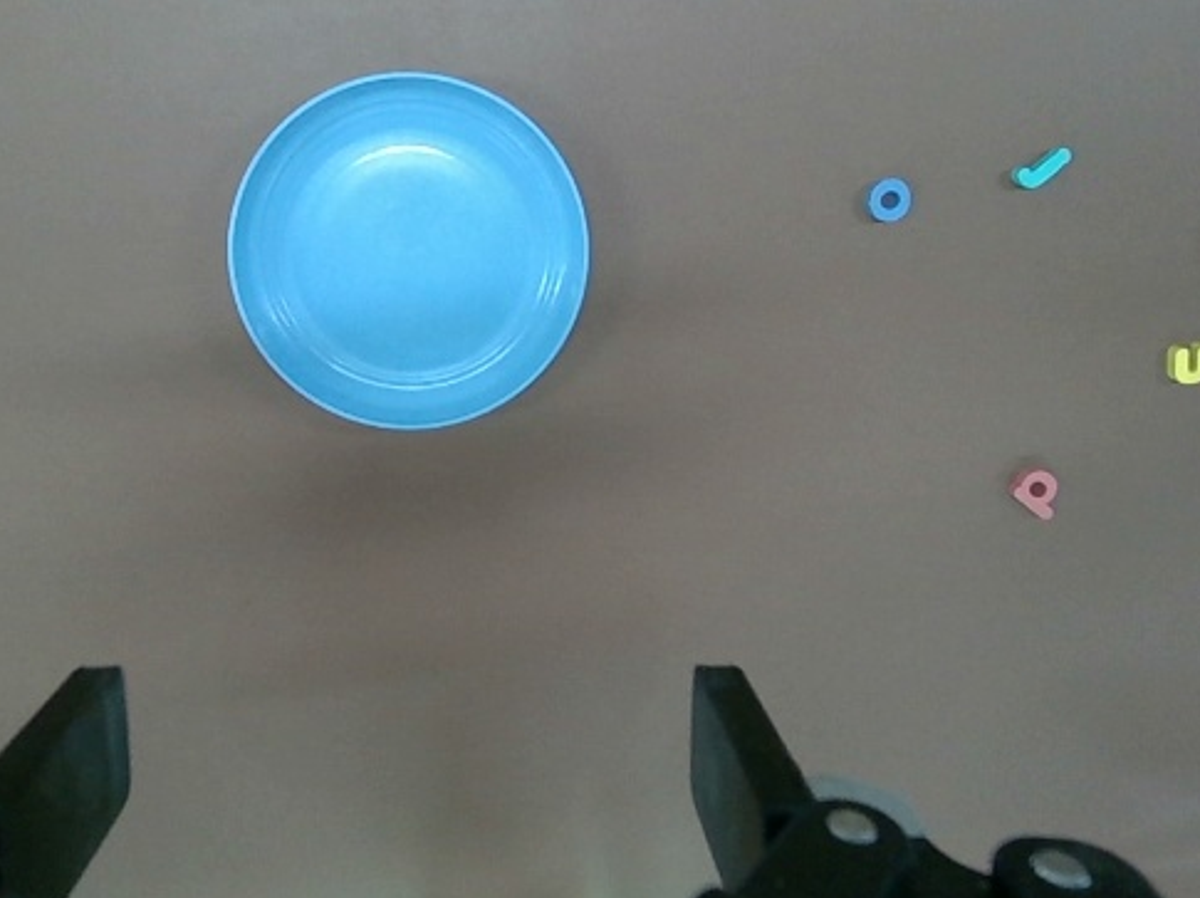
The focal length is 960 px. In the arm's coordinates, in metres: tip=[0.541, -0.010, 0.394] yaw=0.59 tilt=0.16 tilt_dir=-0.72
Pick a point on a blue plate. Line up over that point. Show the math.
Blue plate: pixel (407, 228)
Spot straight below the gripper: (425, 270)
Error right in the picture ≈ -0.009 m
Error up in the picture ≈ 0.024 m
Picture right, in the arm's axes = (cos(yaw), sin(yaw)) = (cos(0.59), sin(0.59)) = (0.831, 0.556)
Picture up, in the arm's axes = (-sin(yaw), cos(yaw)) = (-0.556, 0.831)
Move = error right * picture right + error up * picture up = -0.009 * (0.831, 0.556) + 0.024 * (-0.556, 0.831) = (-0.021, 0.015) m
Target = tip + move = (0.541, -0.010) + (-0.021, 0.015) = (0.520, 0.005) m
Length of the move = sqrt((-0.021)^2 + 0.015^2) = 0.026 m
Already lined up (within 0.02 m)? 0.026 >= 0.02, so no
